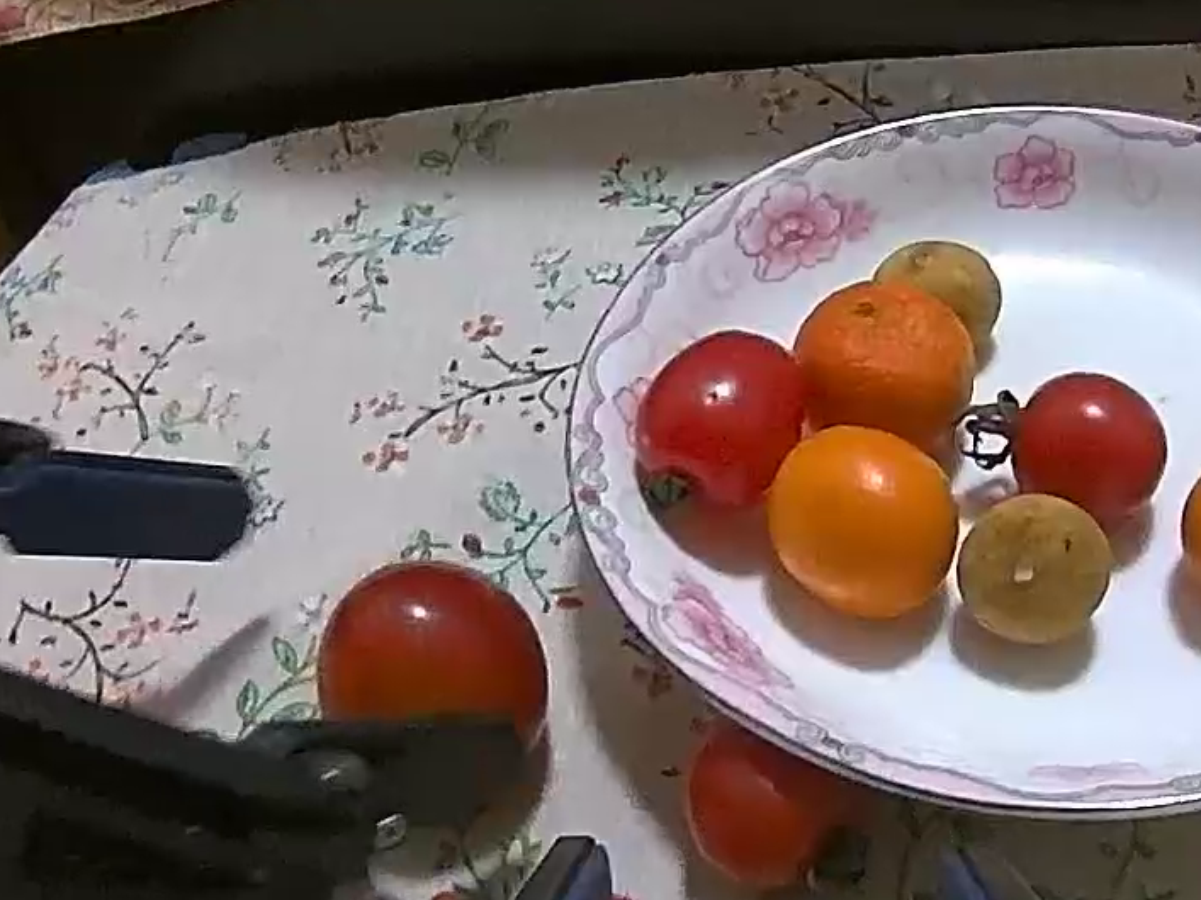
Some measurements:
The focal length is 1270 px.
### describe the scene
A gripper is working over a table with a light patterned cloth. A white plate with pink decoration holds red tomatoes, orange fruits and small yellowish-brown round fruits. Two more tomatoes are on the cloth, one partly hidden by the gripper and one by the plate's rim.

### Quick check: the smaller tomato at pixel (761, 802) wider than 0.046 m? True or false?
False

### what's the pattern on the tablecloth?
Floral sprigs and branches

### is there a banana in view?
No, there's no banana in view.

